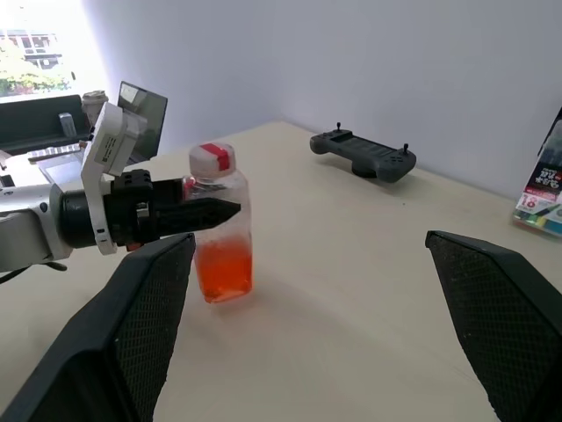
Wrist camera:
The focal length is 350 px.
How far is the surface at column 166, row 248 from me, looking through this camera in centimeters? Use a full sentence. The z-distance from the camera to the surface at column 166, row 248 is 8.3 cm.
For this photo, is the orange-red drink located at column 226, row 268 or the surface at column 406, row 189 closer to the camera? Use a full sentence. In this photo, of the orange-red drink located at column 226, row 268 and the surface at column 406, row 189, the one closer to the camera is the orange-red drink located at column 226, row 268.
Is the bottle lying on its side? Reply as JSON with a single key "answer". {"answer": "no"}
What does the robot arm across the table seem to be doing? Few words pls gripping a bottle
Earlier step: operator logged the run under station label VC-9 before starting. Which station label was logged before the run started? VC-9
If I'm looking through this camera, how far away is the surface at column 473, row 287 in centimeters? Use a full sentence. The distance from the camera to the surface at column 473, row 287 is 8.0 cm.
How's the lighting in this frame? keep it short daylight, blown out at the window
